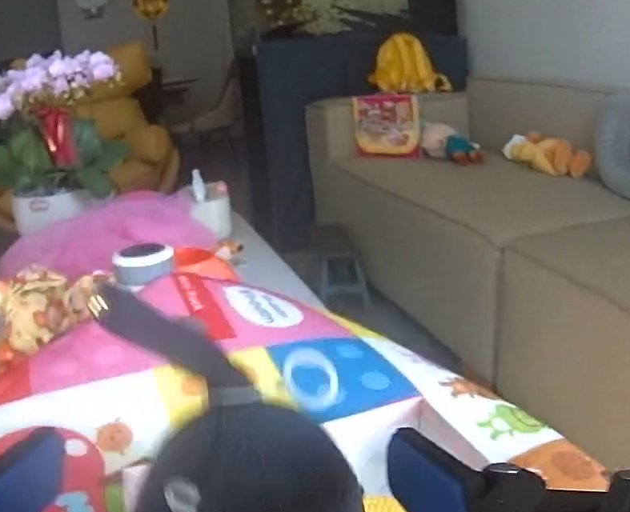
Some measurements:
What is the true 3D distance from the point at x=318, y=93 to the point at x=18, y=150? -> 1.37 m
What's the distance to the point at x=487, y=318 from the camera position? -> 1.35 m
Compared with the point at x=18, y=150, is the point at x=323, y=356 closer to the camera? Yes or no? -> Yes
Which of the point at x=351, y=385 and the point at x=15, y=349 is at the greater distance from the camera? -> The point at x=15, y=349
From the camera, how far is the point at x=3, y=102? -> 1.22 m
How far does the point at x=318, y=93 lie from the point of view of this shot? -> 2.39 m
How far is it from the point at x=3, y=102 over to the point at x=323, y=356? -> 1.10 m
